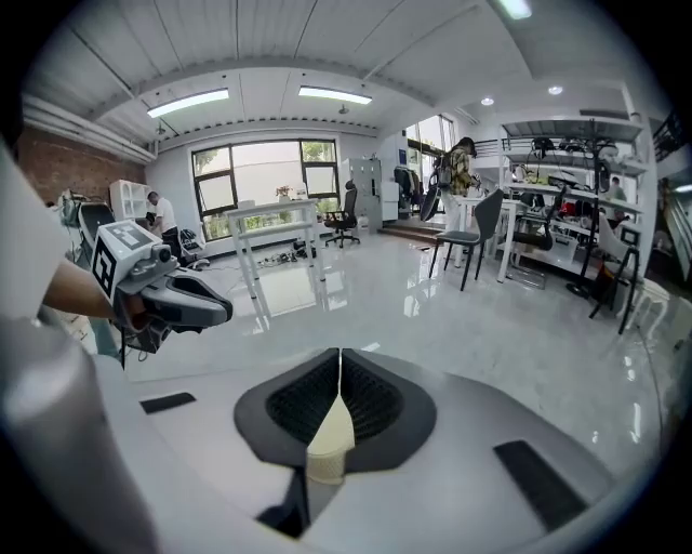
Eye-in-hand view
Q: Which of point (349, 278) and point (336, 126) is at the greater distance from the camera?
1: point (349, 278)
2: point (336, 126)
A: 2: point (336, 126)
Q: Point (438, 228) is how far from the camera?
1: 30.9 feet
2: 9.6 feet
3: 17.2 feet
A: 2: 9.6 feet
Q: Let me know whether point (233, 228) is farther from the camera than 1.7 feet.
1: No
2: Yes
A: 2: Yes
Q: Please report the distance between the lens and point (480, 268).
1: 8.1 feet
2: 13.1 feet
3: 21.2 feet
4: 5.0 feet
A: 4: 5.0 feet
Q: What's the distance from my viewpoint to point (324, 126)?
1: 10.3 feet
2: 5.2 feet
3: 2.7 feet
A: 1: 10.3 feet
